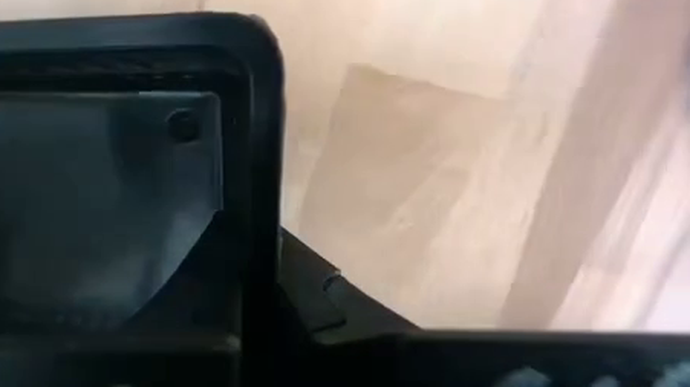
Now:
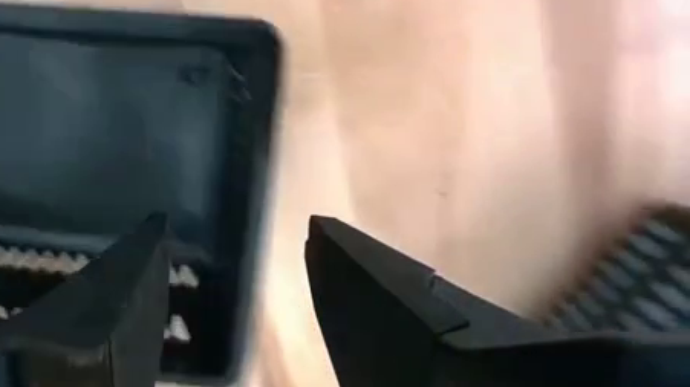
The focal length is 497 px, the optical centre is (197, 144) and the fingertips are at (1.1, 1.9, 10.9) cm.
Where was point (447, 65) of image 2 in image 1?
[435, 197]
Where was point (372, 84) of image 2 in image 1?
[356, 182]
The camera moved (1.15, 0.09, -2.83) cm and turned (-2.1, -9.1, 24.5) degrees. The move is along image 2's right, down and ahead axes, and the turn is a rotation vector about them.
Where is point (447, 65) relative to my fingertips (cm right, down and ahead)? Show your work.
Match in image 1: (435, 197)
Lens distortion: small
Corrected for the turn = (435, 197) rotated by (2.1, 9.1, -24.5) degrees = (536, 52)
Shift in x = 536 − 447 = 89 px
Pixels from centre = 536 − 197 = 339 px
Depth = (focal length × move right − pixels from centre × move ahead) / shift = (497 × 1.15 − 339 × (-2.83)) / 89 = (571.55 − (-959.37)) / 89 = 1530.92 / 89 = 17.2 cm
Right of the camera = (x − centre x) × depth / focal length = (447 − 197) × 17.2 / 497 = 8.7 cm
Down from the camera = (y − centre y) × depth / focal length = (65 − 144) × 17.2 / 497 = -2.7 cm
From the fingertips = (right, down, depth) − fingertips = (8.7, -2.7, 17.2) − (1.1, 1.9, 10.9) = (7.6, -4.6, 6.3) cm
Between the fingers? no
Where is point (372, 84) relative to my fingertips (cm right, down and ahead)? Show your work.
Match in image 1: (356, 182)
Lens distortion: small
Corrected for the turn = (356, 182) rotated by (2.1, 9.1, -24.5) degrees = (444, 75)
Shift in x = 444 − 372 = 72 px
Pixels from centre = 444 − 197 = 247 px
Depth = (focal length × move right − pixels from centre × move ahead) / shift = (497 × 1.15 − 247 × (-2.83)) / 72 = (571.55 − (-699.01)) / 72 = 1270.56 / 72 = 17.6 cm
Right of the camera = (x − centre x) × depth / focal length = (372 − 197) × 17.6 / 497 = 6.2 cm
Down from the camera = (y − centre y) × depth / focal length = (84 − 144) × 17.6 / 497 = -2.1 cm
From the fingertips = (right, down, depth) − fingertips = (6.2, -2.1, 17.6) − (1.1, 1.9, 10.9) = (5.1, -4.0, 6.7) cm
Between the fingers? no
